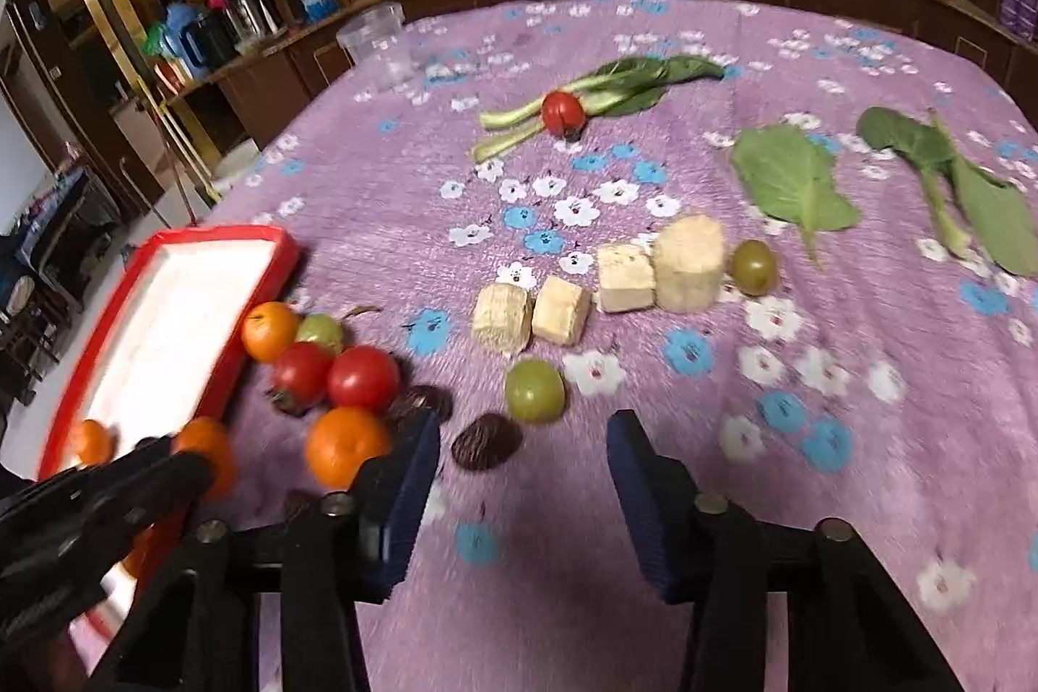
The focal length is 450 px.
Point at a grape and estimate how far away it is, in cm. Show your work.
Location: (534, 390)
Endpoints: (536, 357), (536, 426)
Size in pixels = 426 − 357 = 69 px
True size ≈ 2.7 cm
Depth = focal length × true size / size in pixels = 450 × 2.7 / 69 = 17.6 cm
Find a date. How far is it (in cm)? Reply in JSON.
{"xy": [485, 440], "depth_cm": 16.3}
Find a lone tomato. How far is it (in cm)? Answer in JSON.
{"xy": [563, 112], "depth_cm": 27.9}
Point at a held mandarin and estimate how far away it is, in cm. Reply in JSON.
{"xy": [210, 448], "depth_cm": 13.4}
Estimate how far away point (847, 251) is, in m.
0.188
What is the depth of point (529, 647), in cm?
12.4
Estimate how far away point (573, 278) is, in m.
0.217
